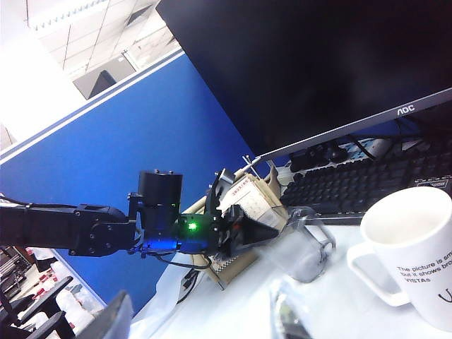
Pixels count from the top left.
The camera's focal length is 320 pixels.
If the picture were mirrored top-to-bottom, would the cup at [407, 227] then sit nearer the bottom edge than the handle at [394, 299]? yes
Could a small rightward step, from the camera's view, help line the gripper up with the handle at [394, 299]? yes
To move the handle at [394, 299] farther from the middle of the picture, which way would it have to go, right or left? right
